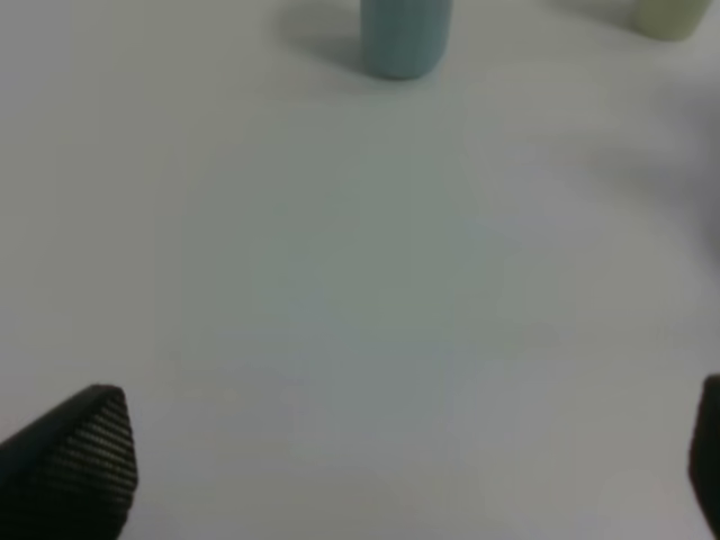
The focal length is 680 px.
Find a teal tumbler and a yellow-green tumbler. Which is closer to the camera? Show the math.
Teal tumbler: at (403, 33), depth ~ 44.1 cm
Yellow-green tumbler: at (675, 17), depth ~ 48.5 cm
Compare the depths: 44.1 < 48.5
Closer: teal tumbler
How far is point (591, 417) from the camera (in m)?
0.323
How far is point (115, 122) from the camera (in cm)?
46.0
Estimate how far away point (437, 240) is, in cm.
39.2
